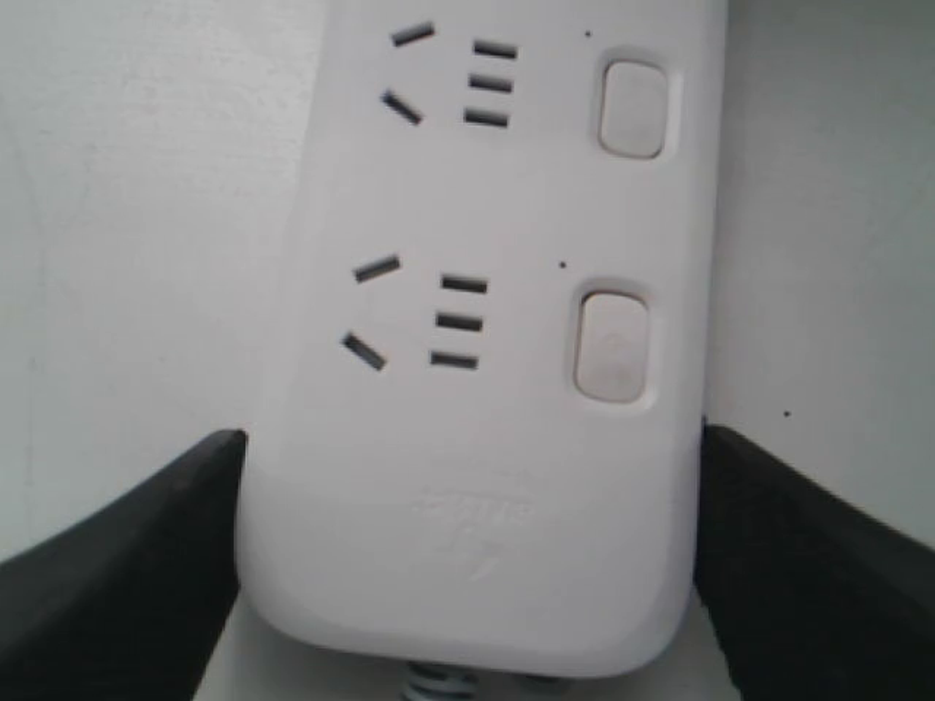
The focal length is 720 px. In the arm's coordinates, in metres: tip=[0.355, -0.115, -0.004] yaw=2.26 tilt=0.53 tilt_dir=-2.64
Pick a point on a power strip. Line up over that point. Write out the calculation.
Power strip: pixel (469, 489)
Spot straight below the gripper: (474, 509)
Error right in the image ≈ -0.003 m
Error up in the image ≈ 0.005 m
Image right, in the arm's axes = (cos(yaw), sin(yaw)) = (cos(2.26), sin(2.26)) = (-0.636, 0.772)
Image up, in the arm's axes = (-sin(yaw), cos(yaw)) = (-0.772, -0.636)
Move = error right × image right + error up × image up = -0.003 × (-0.636, 0.772) + 0.005 × (-0.772, -0.636) = (-0.002, -0.005) m
Target = tip + move = (0.355, -0.115) + (-0.002, -0.005) = (0.353, -0.120) m
Length of the move = √((-0.002)² + (-0.005)²) = 0.005 m
Lined up before moving (within 0.02 m)? 0.005 < 0.02, so yes
